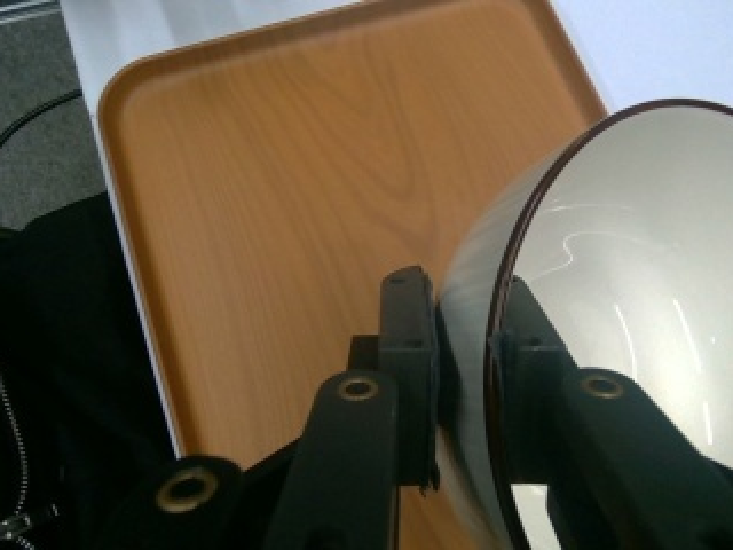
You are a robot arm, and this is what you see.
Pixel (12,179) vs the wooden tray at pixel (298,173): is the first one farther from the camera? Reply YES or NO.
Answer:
YES
